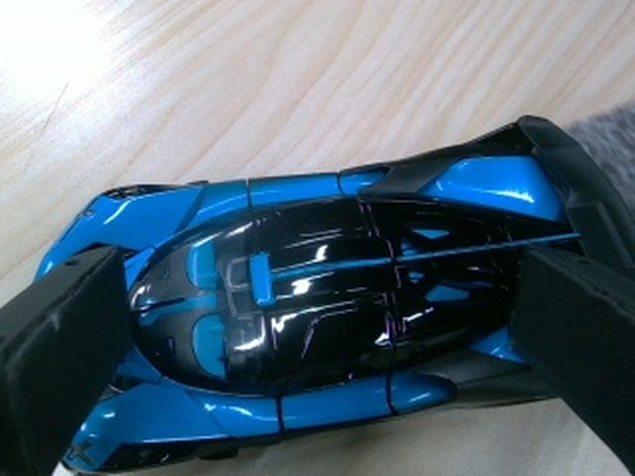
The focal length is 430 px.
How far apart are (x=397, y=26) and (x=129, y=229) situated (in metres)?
0.14

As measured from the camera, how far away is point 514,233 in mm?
109

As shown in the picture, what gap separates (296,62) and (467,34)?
71 millimetres

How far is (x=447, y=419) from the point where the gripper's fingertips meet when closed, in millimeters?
54

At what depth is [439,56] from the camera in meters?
0.17

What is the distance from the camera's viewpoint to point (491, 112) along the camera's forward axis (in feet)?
0.54

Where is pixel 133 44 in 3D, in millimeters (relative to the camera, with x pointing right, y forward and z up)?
(-71, 161, 75)

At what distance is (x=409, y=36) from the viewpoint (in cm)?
17.6

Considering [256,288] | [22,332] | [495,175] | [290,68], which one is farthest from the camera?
[290,68]

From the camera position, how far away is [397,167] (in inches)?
4.63

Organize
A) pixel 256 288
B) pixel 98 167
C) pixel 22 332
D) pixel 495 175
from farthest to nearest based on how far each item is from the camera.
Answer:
1. pixel 98 167
2. pixel 495 175
3. pixel 256 288
4. pixel 22 332

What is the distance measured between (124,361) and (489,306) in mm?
82

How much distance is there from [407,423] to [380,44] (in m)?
0.14

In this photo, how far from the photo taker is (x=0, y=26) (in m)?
0.16

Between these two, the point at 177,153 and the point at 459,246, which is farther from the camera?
the point at 177,153

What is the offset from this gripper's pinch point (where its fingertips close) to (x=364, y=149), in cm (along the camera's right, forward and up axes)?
(1.7, 3.6, 3.8)

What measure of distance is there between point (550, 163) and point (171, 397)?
10.8 cm

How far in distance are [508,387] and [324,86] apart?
116 mm

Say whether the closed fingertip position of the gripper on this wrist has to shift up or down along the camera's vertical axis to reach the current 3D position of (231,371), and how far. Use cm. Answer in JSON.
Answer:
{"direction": "down", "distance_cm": 2.2}

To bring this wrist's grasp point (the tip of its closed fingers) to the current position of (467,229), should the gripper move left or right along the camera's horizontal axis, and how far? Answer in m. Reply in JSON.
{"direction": "right", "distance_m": 0.037}

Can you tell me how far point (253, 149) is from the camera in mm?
146

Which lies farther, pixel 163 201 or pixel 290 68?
pixel 290 68

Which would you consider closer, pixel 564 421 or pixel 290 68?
pixel 564 421

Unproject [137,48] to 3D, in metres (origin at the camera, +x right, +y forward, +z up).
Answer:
(-0.069, 0.160, 0.073)

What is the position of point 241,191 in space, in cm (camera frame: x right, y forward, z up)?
(-2.0, 11.2, 1.2)

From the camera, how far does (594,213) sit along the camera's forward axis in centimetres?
11.1

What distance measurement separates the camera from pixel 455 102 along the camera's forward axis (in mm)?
163
